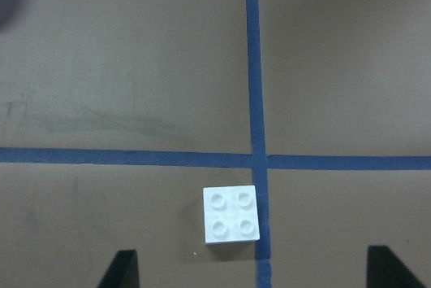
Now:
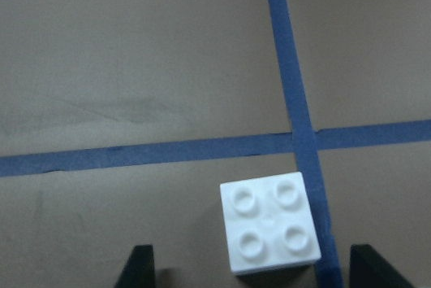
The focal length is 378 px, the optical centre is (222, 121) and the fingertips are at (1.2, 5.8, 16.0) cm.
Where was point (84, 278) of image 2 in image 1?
[107, 239]
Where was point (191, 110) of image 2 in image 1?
[185, 129]
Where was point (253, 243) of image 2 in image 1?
[221, 227]
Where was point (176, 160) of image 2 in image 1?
[172, 165]
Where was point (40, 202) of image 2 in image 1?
[76, 184]
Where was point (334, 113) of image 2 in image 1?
[281, 144]
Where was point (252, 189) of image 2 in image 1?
[223, 194]
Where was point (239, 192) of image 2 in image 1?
[215, 195]
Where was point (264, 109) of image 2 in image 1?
[235, 135]
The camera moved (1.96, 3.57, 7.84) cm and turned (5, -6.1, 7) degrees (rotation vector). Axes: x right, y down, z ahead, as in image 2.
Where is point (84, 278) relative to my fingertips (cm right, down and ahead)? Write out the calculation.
Same point in image 1: (107, 239)
Lens distortion: small
With the camera's turn undone = (107, 239) rotated by (-5, 6.1, -7) degrees = (164, 284)
Parallax in x = 164 − 84 = 80 px
Pixels from centre = 164 − 222 = -58 px
Depth = (focal length × move right − pixels from centre × move ahead) ÷ parallax = (378 × 1.96 − (-58) × 7.84) ÷ 80 = (740.88 − (-454.72)) ÷ 80 = 1195.6 ÷ 80 = 14.9 cm
Right of the camera = (x − centre x) × depth ÷ focal length = (84 − 222) × 14.9 ÷ 378 = -5.4 cm
Down from the camera = (y − centre y) × depth ÷ focal length = (278 − 121) × 14.9 ÷ 378 = 6.2 cm
From the fingertips = (right, down, depth) − fingertips = (-5.4, 6.2, 14.9) − (1.2, 5.8, 16.0) = (-6.6, 0.4, -1.1) cm
If I closed now, would that point be between the fingertips? no
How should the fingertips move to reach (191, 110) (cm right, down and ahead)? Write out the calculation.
Same point in image 1: (185, 129)
Lens distortion: small
With the camera's turn undone = (185, 129) rotated by (-5, 6.1, -7) degrees = (228, 164)
Parallax in y = 164 − 110 = 54 px
Pixels from centre = 164 − 121 = 43 px
Depth = (focal length × move down − pixels from centre × move ahead) ÷ parallax = (378 × 3.57 − 43 × 7.84) ÷ 54 = (1349.46 − 337.12) ÷ 54 = 1012.34 ÷ 54 = 18.7 cm
Right of the camera = (x − centre x) × depth ÷ focal length = (191 − 222) × 18.7 ÷ 378 = -1.5 cm
Down from the camera = (y − centre y) × depth ÷ focal length = (110 − 121) × 18.7 ÷ 378 = -0.5 cm
From the fingertips = (right, down, depth) − fingertips = (-1.5, -0.5, 18.7) − (1.2, 5.8, 16.0) = (-2.7, -6.3, 2.7) cm
If I closed now, would that point be between the fingertips? no
